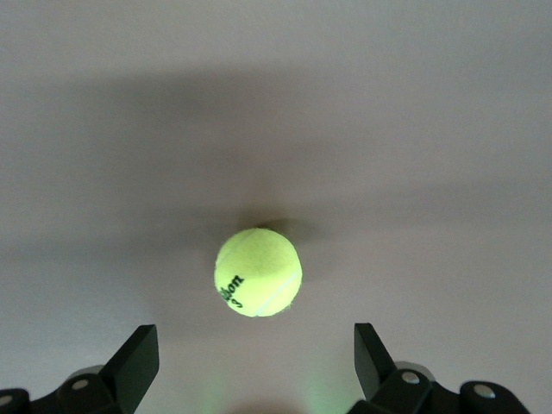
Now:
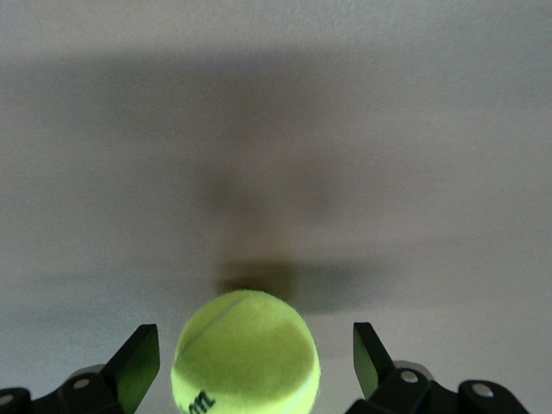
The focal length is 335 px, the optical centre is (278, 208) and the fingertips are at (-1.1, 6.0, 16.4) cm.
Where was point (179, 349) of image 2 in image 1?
[221, 256]
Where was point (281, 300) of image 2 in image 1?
[280, 233]
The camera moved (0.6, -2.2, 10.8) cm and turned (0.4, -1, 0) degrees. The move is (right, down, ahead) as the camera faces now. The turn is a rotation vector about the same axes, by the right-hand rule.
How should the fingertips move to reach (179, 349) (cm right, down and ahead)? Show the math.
Same point in image 1: (221, 256)
Lens distortion: small
Corrected for the turn = (221, 256) rotated by (-0.4, 1, 0) degrees = (227, 258)
Disparity in y = 258 - 349 = -91 px
Pixels from centre = 258 - 208 = 50 px
Depth = (focal length × move down - pixels from centre × move ahead) / disparity = (335 × (-2.2) - 50 × 10.8) / (-91) = (-737 - 540) / (-91) = -1277 / (-91) = 14.0 cm
Right of the camera = (x - centre x) × depth / focal length = (179 - 278) × 14.0 / 335 = -4.1 cm
Down from the camera = (y - centre y) × depth / focal length = (349 - 208) × 14.0 / 335 = 5.9 cm
From the fingertips = (right, down, depth) - fingertips = (-4.1, 5.9, 14.0) - (-1.1, 6.0, 16.4) = (-3.0, -0.1, -2.4) cm
Between the fingers? maybe
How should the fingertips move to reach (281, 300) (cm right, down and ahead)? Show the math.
Same point in image 1: (280, 233)
Lens distortion: small
Corrected for the turn = (280, 233) rotated by (-0.4, 1, 0) degrees = (286, 235)
Disparity in y = 235 - 300 = -65 px
Pixels from centre = 235 - 208 = 27 px
Depth = (focal length × move down - pixels from centre × move ahead) / disparity = (335 × (-2.2) - 27 × 10.8) / (-65) = (-737 - 291.6) / (-65) = -1028.6 / (-65) = 15.8 cm
Right of the camera = (x - centre x) × depth / focal length = (281 - 278) × 15.8 / 335 = 0.1 cm
Down from the camera = (y - centre y) × depth / focal length = (300 - 208) × 15.8 / 335 = 4.3 cm
From the fingertips = (right, down, depth) - fingertips = (0.1, 4.3, 15.8) - (-1.1, 6.0, 16.4) = (1.2, -1.7, -0.6) cm
Between the fingers? maybe
